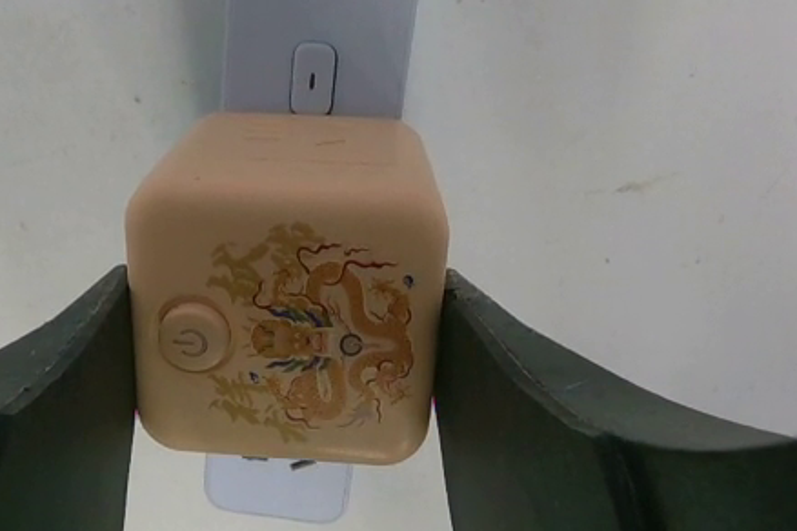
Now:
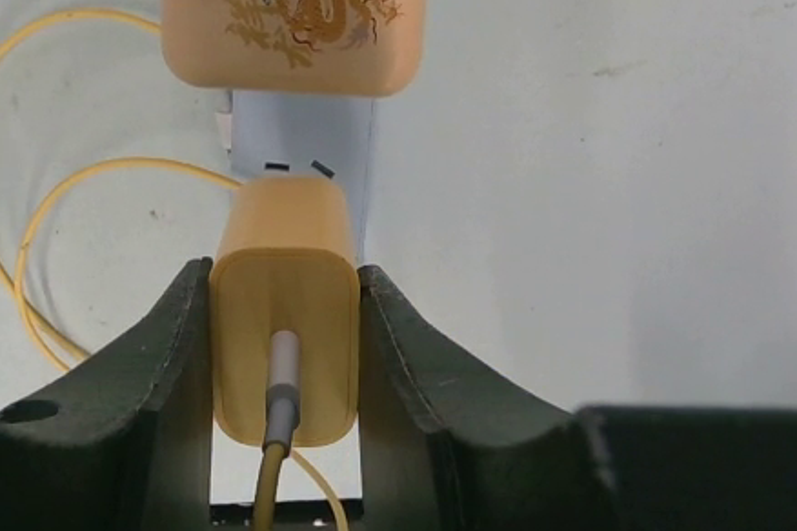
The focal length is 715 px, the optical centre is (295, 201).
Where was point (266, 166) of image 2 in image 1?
hidden
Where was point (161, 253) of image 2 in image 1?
hidden
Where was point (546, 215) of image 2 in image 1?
[570, 341]
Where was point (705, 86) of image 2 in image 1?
[744, 197]
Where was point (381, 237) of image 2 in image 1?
hidden
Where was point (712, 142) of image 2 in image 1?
[755, 256]
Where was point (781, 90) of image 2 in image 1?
out of view
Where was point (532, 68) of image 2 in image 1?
[546, 186]
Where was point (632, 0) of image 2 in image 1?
[657, 109]
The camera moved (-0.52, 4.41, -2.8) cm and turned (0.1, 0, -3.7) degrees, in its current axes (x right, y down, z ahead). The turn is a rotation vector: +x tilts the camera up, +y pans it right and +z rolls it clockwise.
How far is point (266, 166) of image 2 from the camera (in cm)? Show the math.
Same point in image 1: hidden, so can't triangulate
Estimated depth ~ 22.4 cm
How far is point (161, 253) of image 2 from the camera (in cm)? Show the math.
Same point in image 1: hidden, so can't triangulate
Estimated depth ~ 27.0 cm
